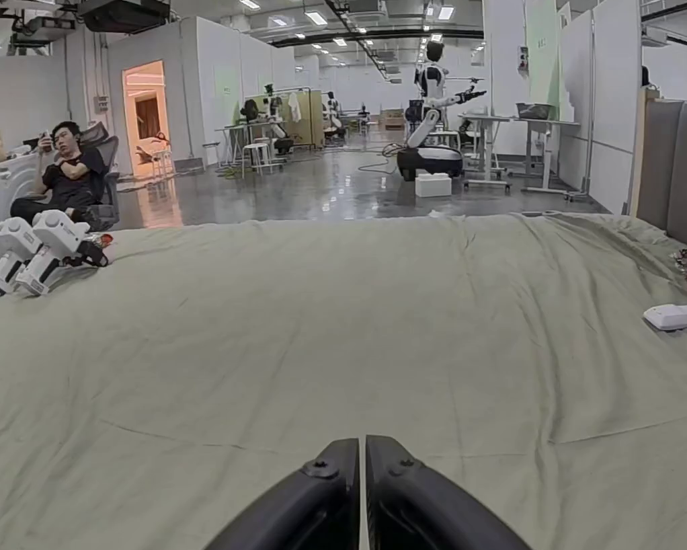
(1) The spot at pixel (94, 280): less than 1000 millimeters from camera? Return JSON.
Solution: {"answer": true}
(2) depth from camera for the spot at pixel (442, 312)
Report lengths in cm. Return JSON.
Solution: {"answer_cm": 53.2}
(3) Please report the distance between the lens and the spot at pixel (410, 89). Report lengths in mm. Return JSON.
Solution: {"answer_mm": 6092}
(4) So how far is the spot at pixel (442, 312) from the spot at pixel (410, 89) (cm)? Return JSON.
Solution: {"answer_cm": 653.2}
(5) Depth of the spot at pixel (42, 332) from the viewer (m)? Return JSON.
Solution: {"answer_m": 0.546}
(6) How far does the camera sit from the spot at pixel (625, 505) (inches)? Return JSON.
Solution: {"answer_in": 8.4}
